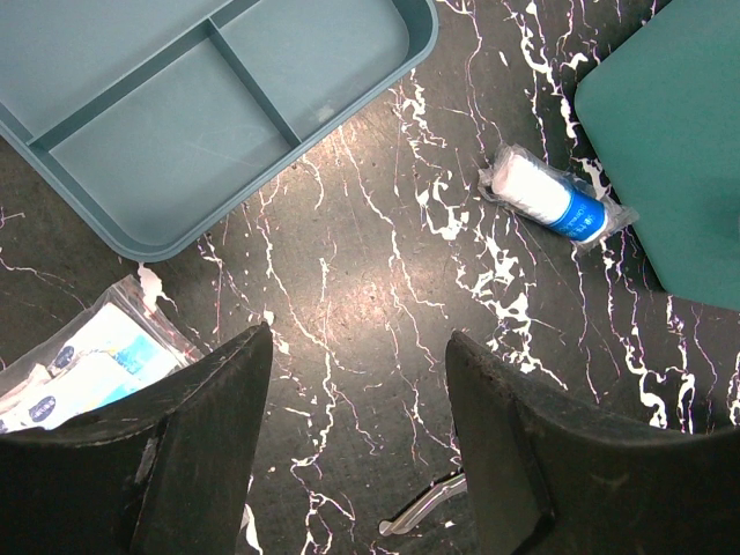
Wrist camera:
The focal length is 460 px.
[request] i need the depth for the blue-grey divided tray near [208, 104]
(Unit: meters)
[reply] around 0.245 m
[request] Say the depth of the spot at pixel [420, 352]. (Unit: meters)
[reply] around 0.313 m
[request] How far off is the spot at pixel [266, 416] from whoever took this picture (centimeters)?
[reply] around 28.5 cm
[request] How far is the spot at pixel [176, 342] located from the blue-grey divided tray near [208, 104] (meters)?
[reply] around 0.134 m
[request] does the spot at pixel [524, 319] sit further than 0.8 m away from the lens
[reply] nope
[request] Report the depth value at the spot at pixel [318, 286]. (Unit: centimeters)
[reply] around 28.3 cm
